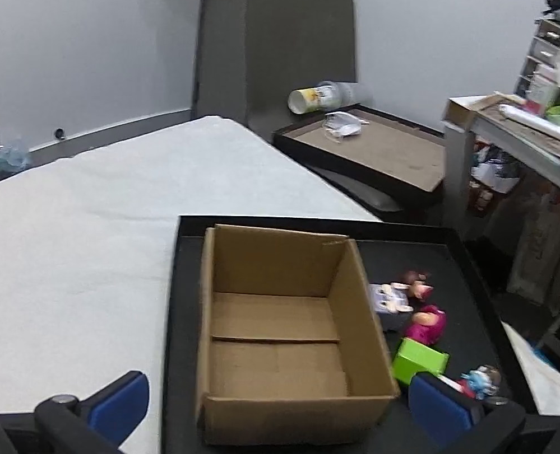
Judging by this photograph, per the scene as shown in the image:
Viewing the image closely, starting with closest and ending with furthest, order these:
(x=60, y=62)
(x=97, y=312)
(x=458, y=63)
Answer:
(x=97, y=312) → (x=458, y=63) → (x=60, y=62)

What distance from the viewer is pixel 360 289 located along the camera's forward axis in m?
0.41

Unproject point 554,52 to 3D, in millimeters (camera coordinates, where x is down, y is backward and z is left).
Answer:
(-366, -648, -539)

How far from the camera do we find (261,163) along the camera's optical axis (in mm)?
784

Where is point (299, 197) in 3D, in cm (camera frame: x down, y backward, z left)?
(-4.9, -70.4, -3.2)

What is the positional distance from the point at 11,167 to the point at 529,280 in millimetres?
1649

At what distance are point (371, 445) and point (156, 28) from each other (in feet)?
5.79

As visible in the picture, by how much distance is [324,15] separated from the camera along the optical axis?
1.07 metres

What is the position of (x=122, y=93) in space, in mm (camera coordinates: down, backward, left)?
(-601, -1680, 682)

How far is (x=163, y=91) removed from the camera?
1.82m

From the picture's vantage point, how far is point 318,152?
83.7cm

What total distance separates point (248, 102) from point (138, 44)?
93.9cm

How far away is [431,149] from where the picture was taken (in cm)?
103.6

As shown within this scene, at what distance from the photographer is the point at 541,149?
484 millimetres

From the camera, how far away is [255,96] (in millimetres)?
1001

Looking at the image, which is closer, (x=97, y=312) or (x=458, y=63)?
(x=97, y=312)

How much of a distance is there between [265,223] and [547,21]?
0.70m

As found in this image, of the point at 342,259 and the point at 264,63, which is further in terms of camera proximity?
the point at 264,63

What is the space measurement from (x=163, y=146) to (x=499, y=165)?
28.57 inches

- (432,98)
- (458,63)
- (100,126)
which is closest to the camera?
(458,63)

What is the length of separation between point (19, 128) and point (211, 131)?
1085 millimetres

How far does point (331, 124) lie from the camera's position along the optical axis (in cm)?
103.7

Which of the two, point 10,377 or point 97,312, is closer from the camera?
point 10,377
